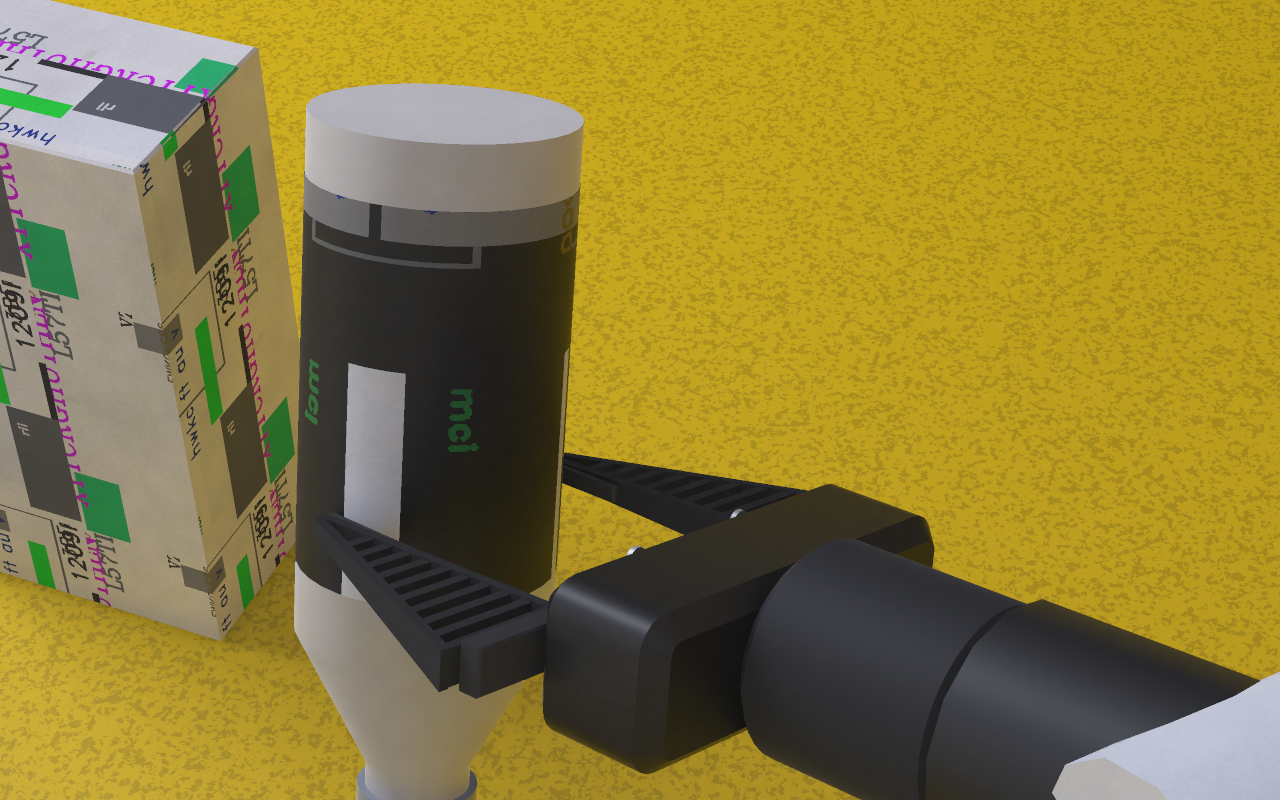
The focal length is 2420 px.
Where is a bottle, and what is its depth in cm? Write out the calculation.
Pixel: (430, 385)
Opposite edges: (298, 438), (563, 446)
Span in pixels = √((563 − 298)² + (446 − 438)²) = 265 px
True span ≈ 6.1 cm
Distance = focal length × true span ÷ span in pixels = 2420 × 6.1 ÷ 265 = 55.7 cm
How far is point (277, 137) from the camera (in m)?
0.924
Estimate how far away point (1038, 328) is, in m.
0.830
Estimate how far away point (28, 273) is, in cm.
65.2
